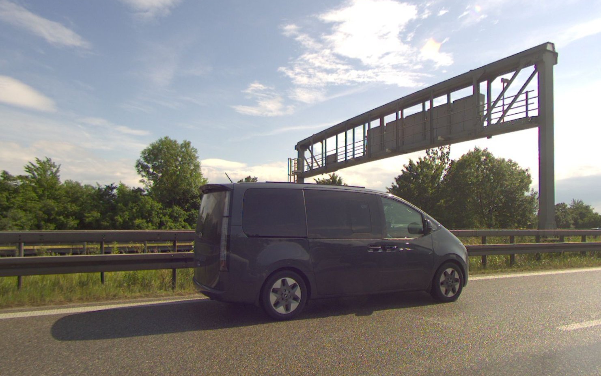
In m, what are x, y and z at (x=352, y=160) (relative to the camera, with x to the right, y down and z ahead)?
(3.43, -1.74, 26.72)

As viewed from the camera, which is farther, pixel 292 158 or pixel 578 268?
pixel 292 158

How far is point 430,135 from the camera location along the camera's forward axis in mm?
20236

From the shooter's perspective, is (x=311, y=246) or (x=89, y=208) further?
(x=89, y=208)

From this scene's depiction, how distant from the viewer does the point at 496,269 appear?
11.5m

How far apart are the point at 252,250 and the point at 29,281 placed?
15.5 feet

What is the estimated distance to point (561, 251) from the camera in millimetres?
14528

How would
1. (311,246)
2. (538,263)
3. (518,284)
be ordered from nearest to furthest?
(311,246) < (518,284) < (538,263)

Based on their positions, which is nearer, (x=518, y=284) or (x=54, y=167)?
(x=518, y=284)

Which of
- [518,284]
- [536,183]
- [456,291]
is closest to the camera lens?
[456,291]

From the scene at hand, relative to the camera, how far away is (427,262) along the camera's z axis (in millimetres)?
6927

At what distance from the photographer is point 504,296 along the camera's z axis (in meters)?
7.52

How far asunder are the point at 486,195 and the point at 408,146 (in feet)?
99.9

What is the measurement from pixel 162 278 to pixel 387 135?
62.5 feet

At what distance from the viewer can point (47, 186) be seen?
1535 inches

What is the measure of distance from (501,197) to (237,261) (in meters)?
50.6

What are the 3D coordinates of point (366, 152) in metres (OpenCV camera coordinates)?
(3.99, -2.06, 24.65)

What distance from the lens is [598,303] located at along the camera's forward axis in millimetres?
6991

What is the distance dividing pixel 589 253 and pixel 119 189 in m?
34.5

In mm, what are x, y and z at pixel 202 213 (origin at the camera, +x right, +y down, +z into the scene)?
(-1317, 327, 5297)

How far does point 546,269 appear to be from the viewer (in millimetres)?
11479

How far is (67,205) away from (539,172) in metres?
30.1

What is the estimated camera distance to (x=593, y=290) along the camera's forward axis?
8.17m
